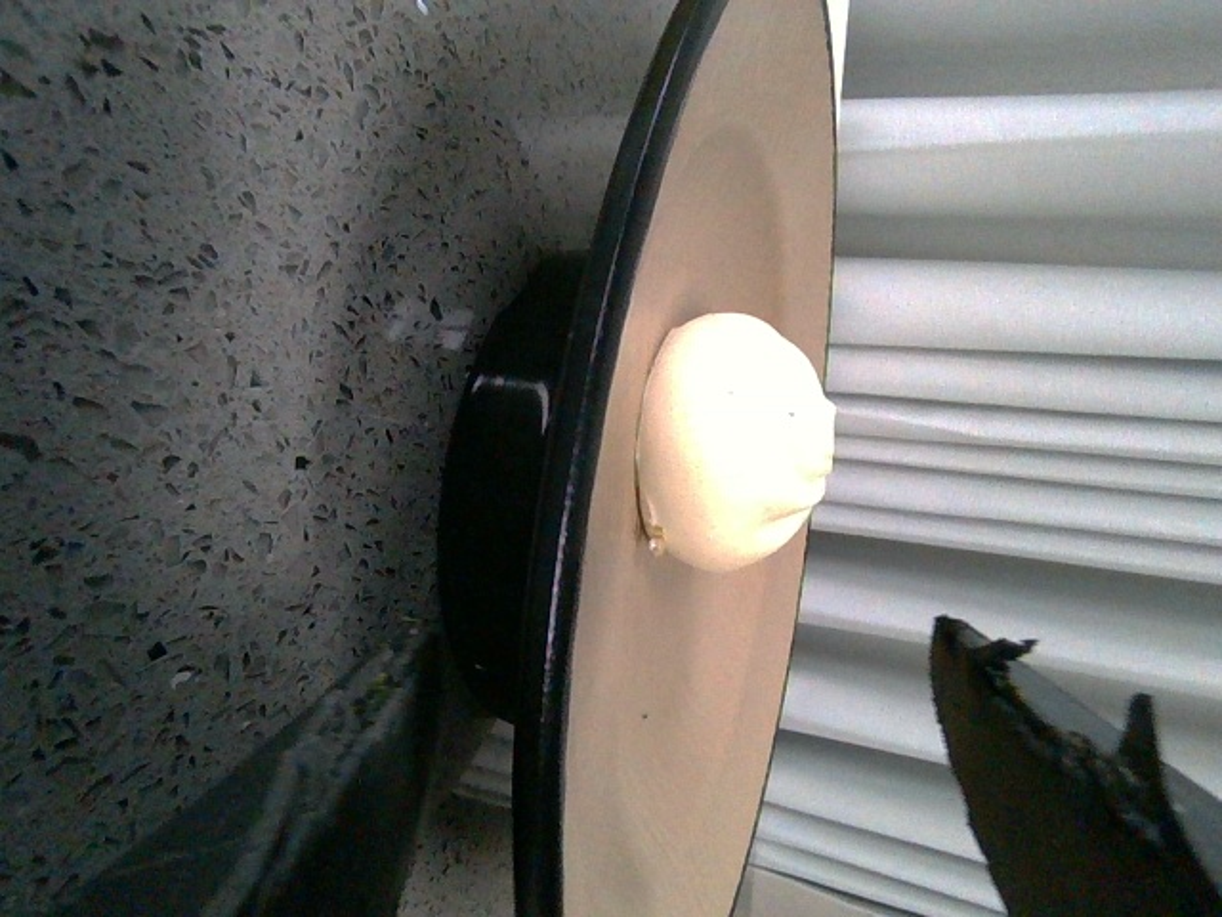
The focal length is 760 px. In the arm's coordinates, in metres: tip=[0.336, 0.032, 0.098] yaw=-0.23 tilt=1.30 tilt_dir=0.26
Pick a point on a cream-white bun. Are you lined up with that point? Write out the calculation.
Cream-white bun: pixel (736, 438)
Spot straight below the gripper: (359, 606)
Error right in the image: about 0.051 m
Error up in the image: about 0.026 m
Image right, in the arm's axes = (cos(yaw), sin(yaw)) = (cos(-0.23), sin(-0.23)) = (0.974, -0.228)
Image up, in the arm's axes = (-sin(yaw), cos(yaw)) = (0.228, 0.974)
Move = error right * image right + error up * image up = 0.051 * (0.974, -0.228) + 0.026 * (0.228, 0.974) = (0.056, 0.014) m
Target = tip + move = (0.336, 0.032) + (0.056, 0.014) = (0.392, 0.046) m
Distance to move = sqrt(0.056^2 + 0.014^2) = 0.058 m
Lined up (within 0.02 m)? 0.058 >= 0.02, so no
